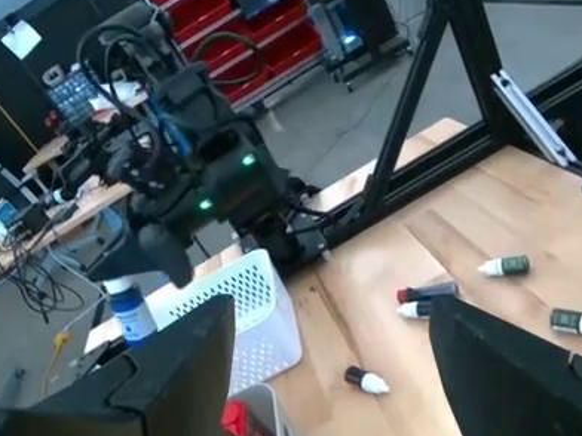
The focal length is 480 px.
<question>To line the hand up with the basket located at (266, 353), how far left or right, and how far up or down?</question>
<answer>left: 3.9 cm; down: 23.8 cm</answer>
